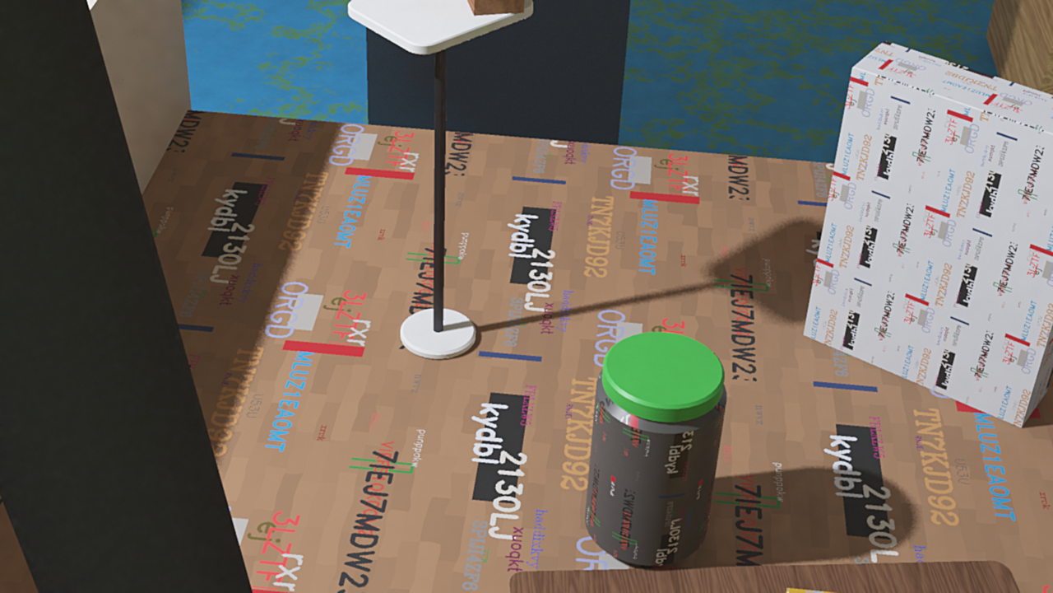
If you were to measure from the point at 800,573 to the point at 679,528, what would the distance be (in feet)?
0.321

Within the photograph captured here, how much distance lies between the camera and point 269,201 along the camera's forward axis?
1.465 meters

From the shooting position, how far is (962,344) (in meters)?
1.242

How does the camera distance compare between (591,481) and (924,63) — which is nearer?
(591,481)

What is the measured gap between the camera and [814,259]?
4.676 ft

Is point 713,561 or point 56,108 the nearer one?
point 56,108

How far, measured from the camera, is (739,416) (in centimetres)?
124.4

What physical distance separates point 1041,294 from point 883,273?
5.04 inches

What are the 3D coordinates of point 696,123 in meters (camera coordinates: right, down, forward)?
(0.319, -0.324, 2.955)

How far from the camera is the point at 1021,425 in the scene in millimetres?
1245

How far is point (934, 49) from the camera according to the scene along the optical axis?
3.241 meters

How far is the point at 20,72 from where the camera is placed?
0.466 metres

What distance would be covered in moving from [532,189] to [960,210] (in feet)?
1.479

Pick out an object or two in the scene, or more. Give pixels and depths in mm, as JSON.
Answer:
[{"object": "jar", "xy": [655, 447], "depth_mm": 1034}]

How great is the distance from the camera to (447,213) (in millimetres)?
1460

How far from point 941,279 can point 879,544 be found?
22.2 cm

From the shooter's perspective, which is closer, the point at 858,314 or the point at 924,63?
the point at 924,63

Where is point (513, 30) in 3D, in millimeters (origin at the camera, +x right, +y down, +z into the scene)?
(-18, -374, 2211)
